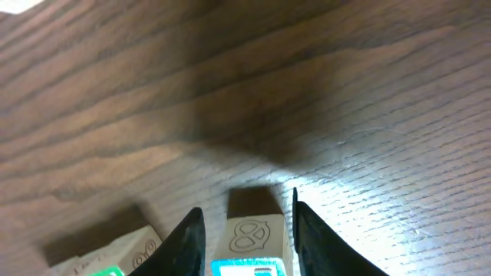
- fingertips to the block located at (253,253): 1.3 cm.
